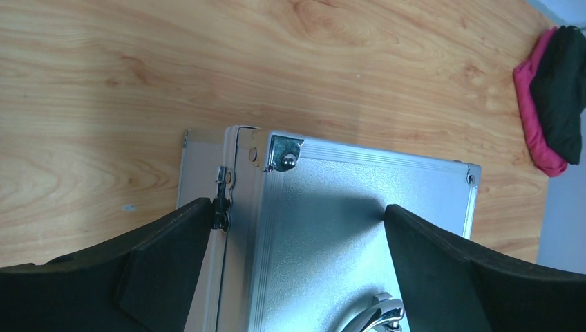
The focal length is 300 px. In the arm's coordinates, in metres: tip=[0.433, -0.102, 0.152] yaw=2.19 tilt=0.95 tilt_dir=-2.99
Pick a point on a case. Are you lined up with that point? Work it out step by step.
Case: at (298, 271)
Spot straight below the gripper: (296, 206)
Offset right in the picture ≈ -0.009 m
Offset up in the picture ≈ -0.025 m
Picture right, in the arm's axes = (cos(yaw), sin(yaw)) = (cos(2.19), sin(2.19)) = (-0.580, 0.814)
Picture up, in the arm's axes = (-sin(yaw), cos(yaw)) = (-0.814, -0.580)
Move = offset right × picture right + offset up × picture up = -0.009 × (-0.580, 0.814) + (-0.025) × (-0.814, -0.580) = (0.026, 0.007) m
New position = tip + move = (0.433, -0.102) + (0.026, 0.007) = (0.459, -0.095) m
Distance to move = √(0.026² + 0.007²) = 0.027 m
Lined up (within 0.02 m)? 0.027 ≥ 0.02, so no
